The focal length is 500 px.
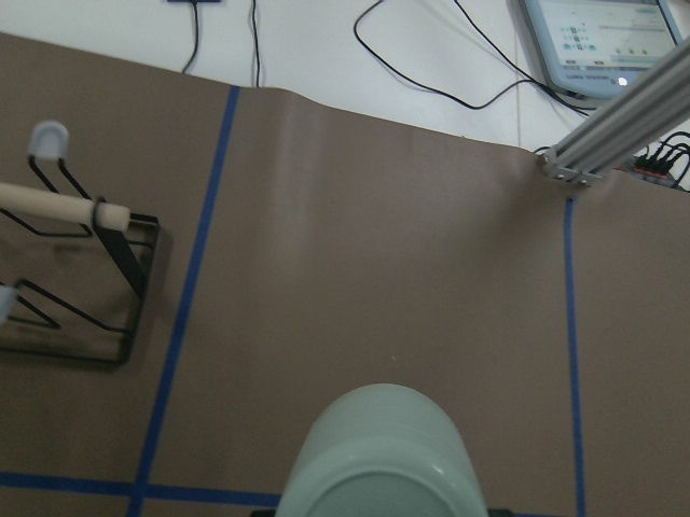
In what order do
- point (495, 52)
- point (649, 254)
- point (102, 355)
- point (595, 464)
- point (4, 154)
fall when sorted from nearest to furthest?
point (102, 355), point (4, 154), point (595, 464), point (649, 254), point (495, 52)

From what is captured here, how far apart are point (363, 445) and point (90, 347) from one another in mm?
356

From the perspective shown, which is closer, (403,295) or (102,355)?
(102,355)

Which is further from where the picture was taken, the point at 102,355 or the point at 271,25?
the point at 271,25

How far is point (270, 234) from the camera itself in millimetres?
486

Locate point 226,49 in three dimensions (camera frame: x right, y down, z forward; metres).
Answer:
(-0.156, -0.281, 0.663)

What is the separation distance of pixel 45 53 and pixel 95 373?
0.32 metres

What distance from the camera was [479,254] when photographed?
535 millimetres

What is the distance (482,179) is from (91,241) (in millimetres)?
408

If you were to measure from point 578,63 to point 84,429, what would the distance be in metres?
0.82

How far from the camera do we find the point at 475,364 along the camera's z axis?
49.4cm

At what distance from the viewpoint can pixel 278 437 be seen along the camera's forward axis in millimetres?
429

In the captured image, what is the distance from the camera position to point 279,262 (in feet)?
1.57

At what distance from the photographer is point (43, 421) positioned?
1.278 feet

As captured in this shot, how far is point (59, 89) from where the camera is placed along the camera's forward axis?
48.2 centimetres

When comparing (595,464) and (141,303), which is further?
(595,464)

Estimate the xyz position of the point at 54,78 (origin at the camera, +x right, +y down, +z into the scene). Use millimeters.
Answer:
(-282, -178, 484)

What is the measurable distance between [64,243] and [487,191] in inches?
16.95

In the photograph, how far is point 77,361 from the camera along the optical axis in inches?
16.08

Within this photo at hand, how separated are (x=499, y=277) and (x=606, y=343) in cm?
13.8

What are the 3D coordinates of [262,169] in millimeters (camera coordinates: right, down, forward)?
(-83, -92, 506)

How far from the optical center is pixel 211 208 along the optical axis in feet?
1.58

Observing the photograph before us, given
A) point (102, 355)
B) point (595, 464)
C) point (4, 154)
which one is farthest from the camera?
point (595, 464)
